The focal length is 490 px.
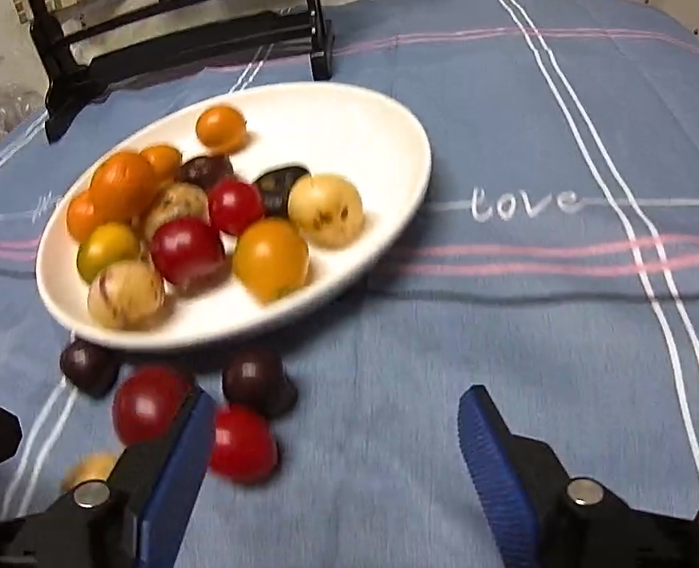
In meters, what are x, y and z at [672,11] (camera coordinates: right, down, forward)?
(0.786, -0.649, 0.864)

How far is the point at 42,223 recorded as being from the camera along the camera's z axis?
1.152ft

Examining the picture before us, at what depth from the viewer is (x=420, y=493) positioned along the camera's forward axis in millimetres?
169

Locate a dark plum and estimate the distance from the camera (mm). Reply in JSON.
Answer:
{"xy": [87, 365], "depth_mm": 218}

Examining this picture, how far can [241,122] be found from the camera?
0.334m

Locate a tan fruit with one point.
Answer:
[90, 469]

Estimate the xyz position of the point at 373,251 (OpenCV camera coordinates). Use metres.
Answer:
(0.010, -0.014, 0.217)

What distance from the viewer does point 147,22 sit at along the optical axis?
3.590 ft

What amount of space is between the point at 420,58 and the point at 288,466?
391 mm

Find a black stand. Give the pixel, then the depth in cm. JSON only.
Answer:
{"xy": [189, 46], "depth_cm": 50.6}

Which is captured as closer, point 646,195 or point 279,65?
point 646,195

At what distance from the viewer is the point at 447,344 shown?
0.698ft

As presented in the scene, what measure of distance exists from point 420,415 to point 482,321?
0.054 meters

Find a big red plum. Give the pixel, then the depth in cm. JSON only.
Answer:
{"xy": [151, 402], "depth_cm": 17.8}

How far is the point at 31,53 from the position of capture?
1.171 meters

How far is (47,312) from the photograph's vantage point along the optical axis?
276 mm

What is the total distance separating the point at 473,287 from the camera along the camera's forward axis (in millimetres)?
233

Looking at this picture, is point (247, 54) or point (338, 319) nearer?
point (338, 319)

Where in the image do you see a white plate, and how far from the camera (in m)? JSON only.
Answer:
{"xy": [346, 133], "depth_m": 0.333}

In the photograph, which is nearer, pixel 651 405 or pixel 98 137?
pixel 651 405

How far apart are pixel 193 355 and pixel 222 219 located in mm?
70

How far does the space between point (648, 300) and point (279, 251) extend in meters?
0.177
